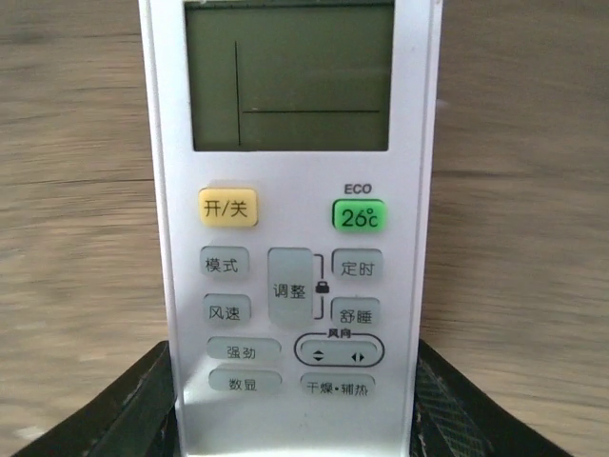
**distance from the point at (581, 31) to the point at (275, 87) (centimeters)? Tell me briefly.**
Around 7.8 cm, point to point.

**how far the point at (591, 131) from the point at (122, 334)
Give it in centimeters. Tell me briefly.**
I get 15.0 cm.

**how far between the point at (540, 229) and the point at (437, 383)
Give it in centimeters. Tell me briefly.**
Estimated: 5.1 cm.

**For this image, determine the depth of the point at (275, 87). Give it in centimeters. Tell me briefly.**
6.9 cm, roughly.

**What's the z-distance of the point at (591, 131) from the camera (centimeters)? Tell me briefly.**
The depth is 9.1 cm.

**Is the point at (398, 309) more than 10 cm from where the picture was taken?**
no

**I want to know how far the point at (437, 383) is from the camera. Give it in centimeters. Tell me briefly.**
About 7.6 cm.

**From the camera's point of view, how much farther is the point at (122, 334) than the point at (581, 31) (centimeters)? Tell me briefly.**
Estimated 3.7 cm.

